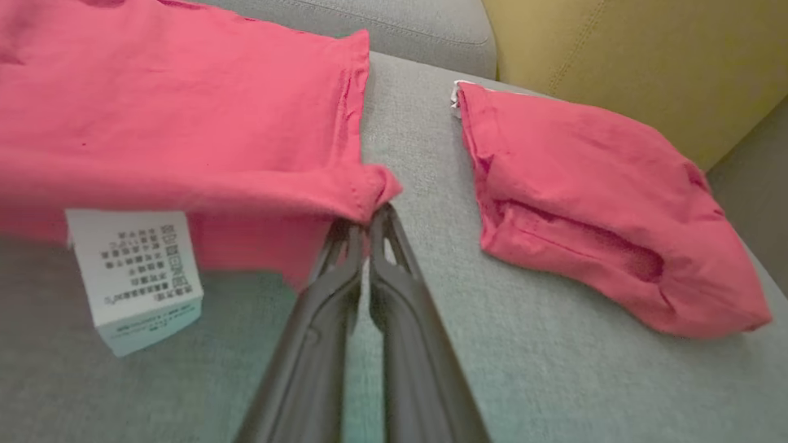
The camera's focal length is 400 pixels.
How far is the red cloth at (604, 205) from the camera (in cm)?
19.7
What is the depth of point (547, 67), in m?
0.49
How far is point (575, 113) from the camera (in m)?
0.25
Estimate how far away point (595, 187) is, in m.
0.19
